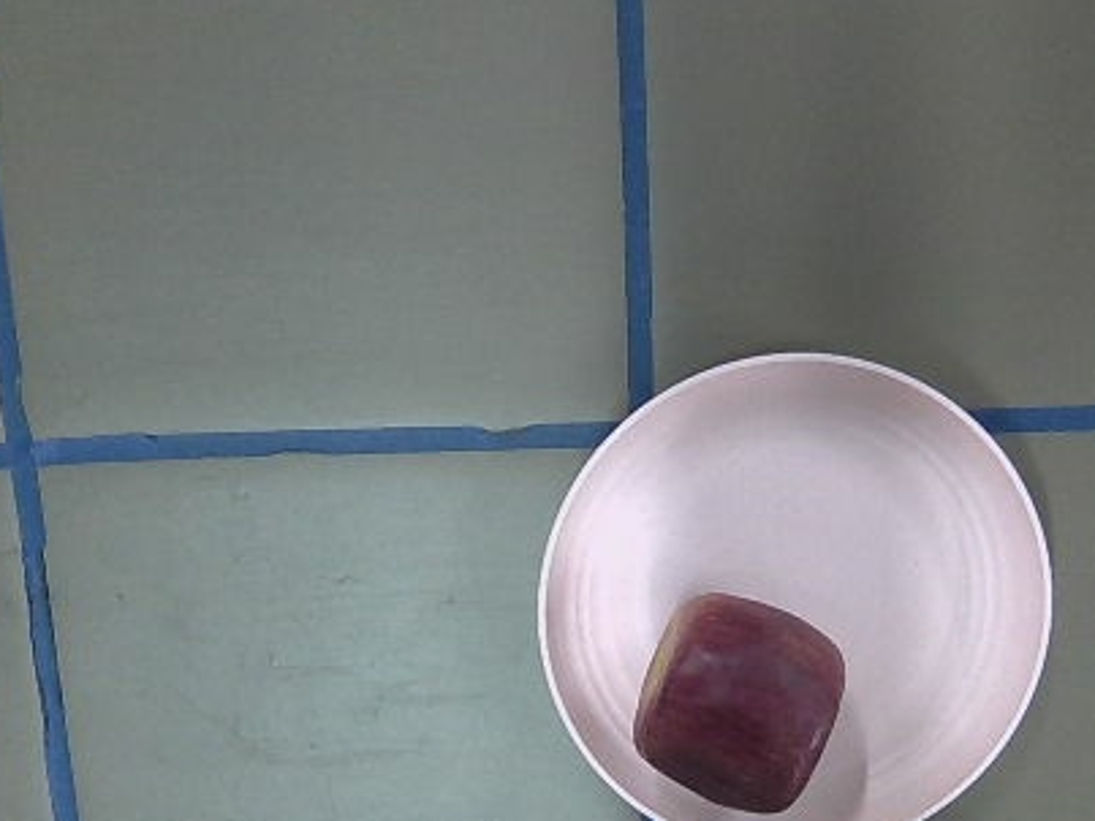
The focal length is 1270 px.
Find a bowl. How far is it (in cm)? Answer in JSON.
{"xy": [816, 485], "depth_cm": 50.0}
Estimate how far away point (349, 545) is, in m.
0.500
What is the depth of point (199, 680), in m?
0.509
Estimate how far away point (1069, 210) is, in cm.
48.4
